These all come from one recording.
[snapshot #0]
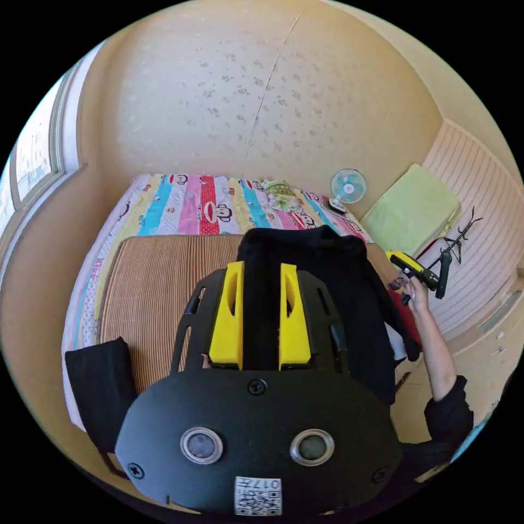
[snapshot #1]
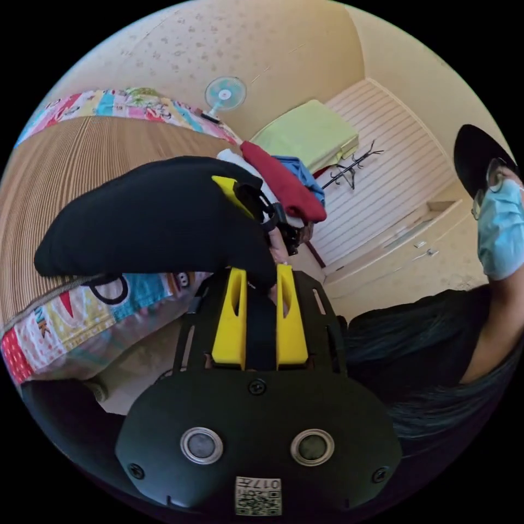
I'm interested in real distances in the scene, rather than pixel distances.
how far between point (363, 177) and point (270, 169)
2.26 metres

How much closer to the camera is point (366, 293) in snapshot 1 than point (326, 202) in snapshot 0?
0.53 metres

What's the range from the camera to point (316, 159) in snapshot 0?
1.26 metres

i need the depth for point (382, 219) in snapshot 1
1.91 metres

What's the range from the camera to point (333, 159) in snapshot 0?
1.27 metres

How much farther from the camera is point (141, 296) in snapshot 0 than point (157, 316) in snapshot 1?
0.16 metres

